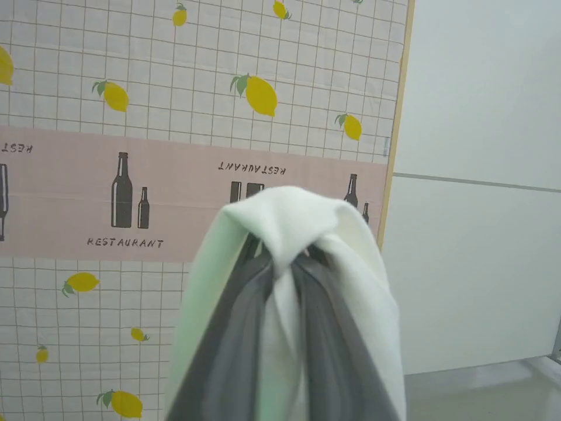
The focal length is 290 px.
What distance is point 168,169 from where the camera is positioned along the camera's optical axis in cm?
70.0

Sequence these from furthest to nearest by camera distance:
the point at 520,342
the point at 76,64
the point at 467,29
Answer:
the point at 520,342 → the point at 467,29 → the point at 76,64

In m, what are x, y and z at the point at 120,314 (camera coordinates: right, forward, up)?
(-0.415, 0.728, -0.268)

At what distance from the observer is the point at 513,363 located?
148.0cm

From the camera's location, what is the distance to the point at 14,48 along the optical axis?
1.891 ft

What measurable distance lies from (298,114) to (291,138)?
6.9cm

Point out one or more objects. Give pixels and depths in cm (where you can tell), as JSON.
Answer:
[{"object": "lemon-patterned screen", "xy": [72, 117], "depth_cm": 62.9}, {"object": "garment", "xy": [294, 222]}, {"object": "white partition", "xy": [493, 176], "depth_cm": 124.1}]

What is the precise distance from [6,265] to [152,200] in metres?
0.374

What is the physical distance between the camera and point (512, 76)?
118.8cm

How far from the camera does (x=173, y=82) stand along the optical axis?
0.676 meters

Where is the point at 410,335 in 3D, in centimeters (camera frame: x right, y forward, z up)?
(53.6, 121.6, -51.6)

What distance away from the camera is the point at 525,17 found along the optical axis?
1156mm

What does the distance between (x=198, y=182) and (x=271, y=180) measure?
188 mm

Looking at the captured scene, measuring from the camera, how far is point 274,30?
723mm

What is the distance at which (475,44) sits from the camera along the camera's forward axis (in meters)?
1.120

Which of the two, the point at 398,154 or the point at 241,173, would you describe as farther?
the point at 398,154

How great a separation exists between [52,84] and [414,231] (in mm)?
1230

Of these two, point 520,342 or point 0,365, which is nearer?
point 0,365
